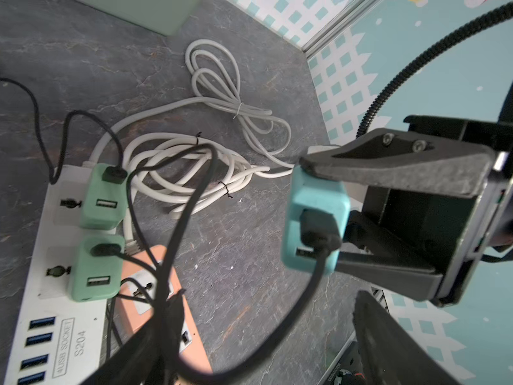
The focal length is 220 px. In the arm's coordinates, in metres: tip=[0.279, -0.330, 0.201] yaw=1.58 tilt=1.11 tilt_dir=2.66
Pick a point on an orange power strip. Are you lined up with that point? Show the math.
Orange power strip: pixel (134, 312)
Going straight down, the gripper lands at: (151, 301)
Error right in the picture ≈ -0.011 m
Error up in the picture ≈ -0.008 m
Picture right, in the arm's axes = (cos(yaw), sin(yaw)) = (cos(1.58), sin(1.58)) = (-0.009, 1.000)
Picture up, in the arm's axes = (-sin(yaw), cos(yaw)) = (-1.000, -0.009)
Move = error right × picture right + error up × picture up = -0.011 × (-0.009, 1.000) + (-0.008) × (-1.000, -0.009) = (0.008, -0.011) m
Target = tip + move = (0.279, -0.330) + (0.008, -0.011) = (0.287, -0.341) m
Length of the move = √(0.008² + (-0.011)²) = 0.014 m
Lined up (within 0.02 m)? 0.014 < 0.02, so yes
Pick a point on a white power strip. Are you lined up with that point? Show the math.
White power strip: pixel (60, 326)
Going straight down, the gripper lands at: (151, 301)
Error right in the picture ≈ -0.057 m
Error up in the picture ≈ -0.014 m
Picture right, in the arm's axes = (cos(yaw), sin(yaw)) = (cos(1.58), sin(1.58)) = (-0.009, 1.000)
Picture up, in the arm's axes = (-sin(yaw), cos(yaw)) = (-1.000, -0.009)
Move = error right × picture right + error up × picture up = -0.057 × (-0.009, 1.000) + (-0.014) × (-1.000, -0.009) = (0.015, -0.057) m
Target = tip + move = (0.279, -0.330) + (0.015, -0.057) = (0.294, -0.387) m
Length of the move = √(0.015² + (-0.057)²) = 0.059 m
Lined up (within 0.02 m)? 0.059 ≥ 0.02, so no
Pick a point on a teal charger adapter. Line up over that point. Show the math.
Teal charger adapter: pixel (96, 270)
Going straight down, the gripper lands at: (151, 301)
Error right in the picture ≈ -0.052 m
Error up in the picture ≈ 0.018 m
Picture right, in the arm's axes = (cos(yaw), sin(yaw)) = (cos(1.58), sin(1.58)) = (-0.009, 1.000)
Picture up, in the arm's axes = (-sin(yaw), cos(yaw)) = (-1.000, -0.009)
Move = error right × picture right + error up × picture up = -0.052 × (-0.009, 1.000) + 0.018 × (-1.000, -0.009) = (-0.018, -0.052) m
Target = tip + move = (0.279, -0.330) + (-0.018, -0.052) = (0.261, -0.382) m
Length of the move = √((-0.018)² + (-0.052)²) = 0.055 m
Lined up already (within 0.02 m)? 0.055 ≥ 0.02, so no
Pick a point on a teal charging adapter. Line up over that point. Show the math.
Teal charging adapter: pixel (105, 203)
Going straight down, the gripper lands at: (151, 301)
Error right in the picture ≈ -0.058 m
Error up in the picture ≈ 0.062 m
Picture right, in the arm's axes = (cos(yaw), sin(yaw)) = (cos(1.58), sin(1.58)) = (-0.009, 1.000)
Picture up, in the arm's axes = (-sin(yaw), cos(yaw)) = (-1.000, -0.009)
Move = error right × picture right + error up × picture up = -0.058 × (-0.009, 1.000) + 0.062 × (-1.000, -0.009) = (-0.061, -0.059) m
Target = tip + move = (0.279, -0.330) + (-0.061, -0.059) = (0.218, -0.389) m
Length of the move = √((-0.061)² + (-0.059)²) = 0.085 m
Lined up already (within 0.02 m)? 0.085 ≥ 0.02, so no
